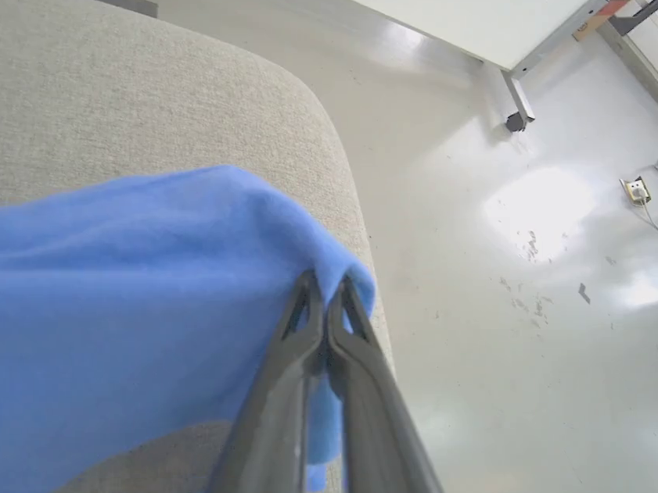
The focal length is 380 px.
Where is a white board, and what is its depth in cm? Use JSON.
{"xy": [492, 9], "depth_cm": 94.3}
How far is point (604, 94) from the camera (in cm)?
167.7
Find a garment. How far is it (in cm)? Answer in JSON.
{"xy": [92, 330], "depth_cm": 11.8}
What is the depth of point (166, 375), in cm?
12.5
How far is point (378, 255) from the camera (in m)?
0.73
